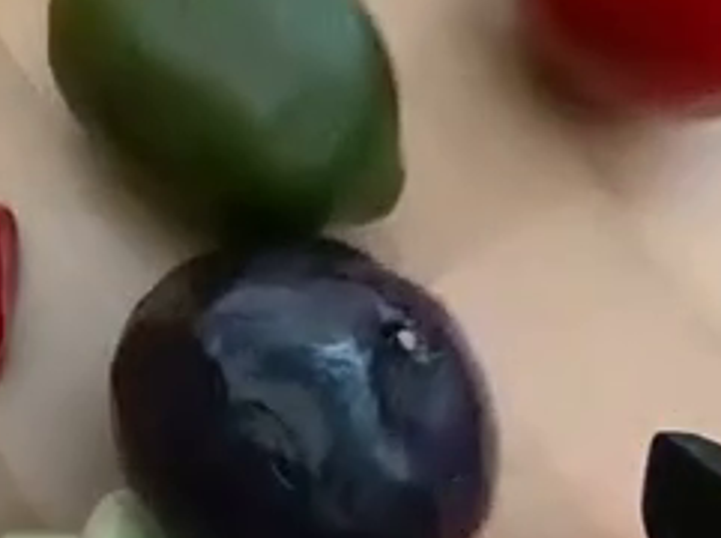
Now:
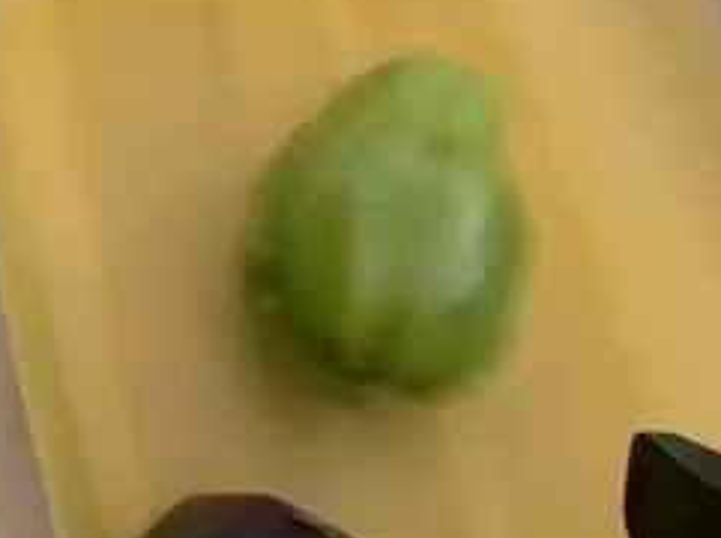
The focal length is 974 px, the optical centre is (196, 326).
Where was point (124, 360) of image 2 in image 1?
out of view
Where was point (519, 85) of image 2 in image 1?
out of view
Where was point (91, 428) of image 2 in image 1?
out of view
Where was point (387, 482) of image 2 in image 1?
out of view
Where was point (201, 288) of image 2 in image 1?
out of view
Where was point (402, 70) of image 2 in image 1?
out of view
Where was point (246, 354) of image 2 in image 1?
out of view
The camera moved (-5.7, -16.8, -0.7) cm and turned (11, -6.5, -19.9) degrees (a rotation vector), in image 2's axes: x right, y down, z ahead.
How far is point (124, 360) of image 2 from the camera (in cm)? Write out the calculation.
Same point in image 1: out of view, so can't triangulate
Estimated depth ≈ 27.2 cm
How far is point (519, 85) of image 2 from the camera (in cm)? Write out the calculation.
Same point in image 1: out of view, so can't triangulate
Estimated depth ≈ 31.3 cm
